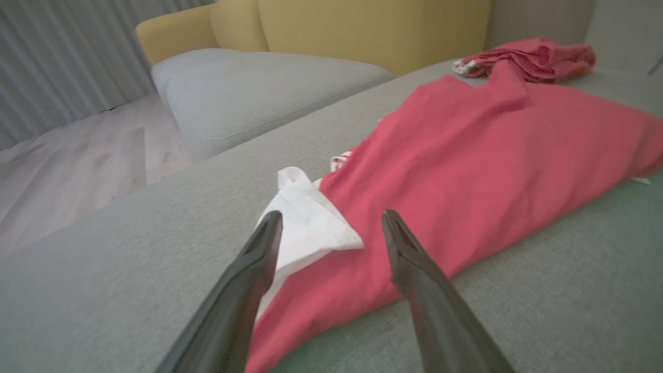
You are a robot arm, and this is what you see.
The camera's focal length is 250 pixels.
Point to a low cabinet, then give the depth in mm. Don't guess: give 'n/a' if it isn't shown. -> n/a
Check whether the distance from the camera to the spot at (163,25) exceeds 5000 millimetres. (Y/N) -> N
